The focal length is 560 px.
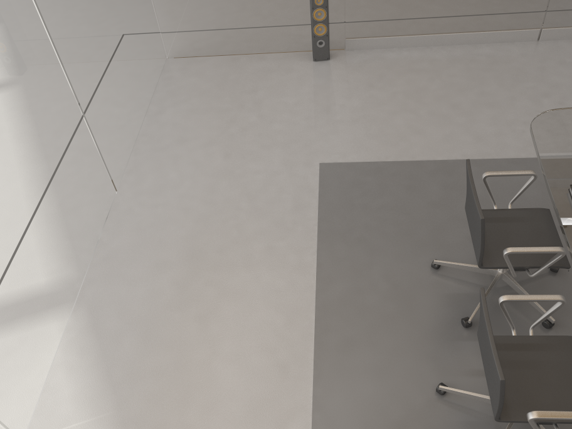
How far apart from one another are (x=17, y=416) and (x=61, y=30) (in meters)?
2.23

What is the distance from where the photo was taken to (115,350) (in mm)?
3214

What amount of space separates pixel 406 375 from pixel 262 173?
186 cm

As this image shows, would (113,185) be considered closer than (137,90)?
Yes

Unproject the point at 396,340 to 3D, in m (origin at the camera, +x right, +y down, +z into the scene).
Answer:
(0.61, 0.70, 3.11)

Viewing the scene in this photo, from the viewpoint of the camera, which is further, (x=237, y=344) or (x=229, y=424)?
(x=237, y=344)

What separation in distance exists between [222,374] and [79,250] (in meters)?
1.27

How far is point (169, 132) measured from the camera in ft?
15.1

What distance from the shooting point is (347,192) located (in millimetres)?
3937

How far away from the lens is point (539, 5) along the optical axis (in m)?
4.82

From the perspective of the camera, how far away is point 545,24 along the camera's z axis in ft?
16.2

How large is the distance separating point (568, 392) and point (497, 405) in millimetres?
391

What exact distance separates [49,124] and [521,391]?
2.82 meters

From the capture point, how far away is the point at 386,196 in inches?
153

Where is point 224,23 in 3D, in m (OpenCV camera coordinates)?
(-0.56, -1.75, 5.11)

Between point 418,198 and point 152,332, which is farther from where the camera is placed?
point 418,198

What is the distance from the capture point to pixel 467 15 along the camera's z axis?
16.2 ft

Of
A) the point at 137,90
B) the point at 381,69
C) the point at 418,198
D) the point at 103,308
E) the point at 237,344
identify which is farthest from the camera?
the point at 381,69

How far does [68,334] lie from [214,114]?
2.22m

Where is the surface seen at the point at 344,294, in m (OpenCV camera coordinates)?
(0.35, 0.48, 3.35)

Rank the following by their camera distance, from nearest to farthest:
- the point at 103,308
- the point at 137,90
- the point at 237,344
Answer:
the point at 237,344
the point at 103,308
the point at 137,90

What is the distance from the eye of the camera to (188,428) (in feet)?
9.38

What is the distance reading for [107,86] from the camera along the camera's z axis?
13.2ft
